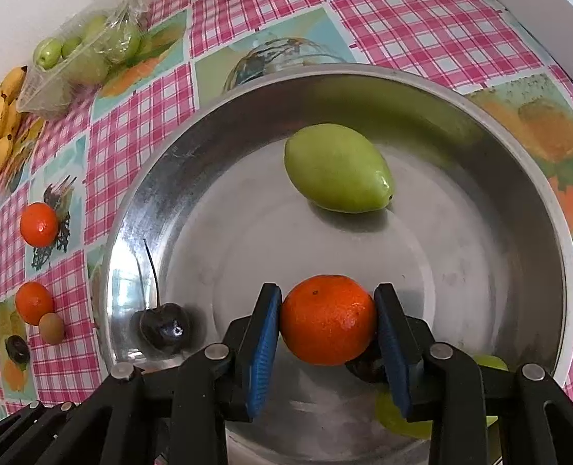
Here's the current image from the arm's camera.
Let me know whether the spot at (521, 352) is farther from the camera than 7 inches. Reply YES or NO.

NO

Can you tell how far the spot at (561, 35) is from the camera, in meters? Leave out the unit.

0.117

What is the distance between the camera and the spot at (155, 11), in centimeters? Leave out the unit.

29.6

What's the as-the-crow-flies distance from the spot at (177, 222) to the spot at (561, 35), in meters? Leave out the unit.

0.283

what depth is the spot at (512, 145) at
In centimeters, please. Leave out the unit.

10.6

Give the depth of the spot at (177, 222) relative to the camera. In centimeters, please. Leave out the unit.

18.0

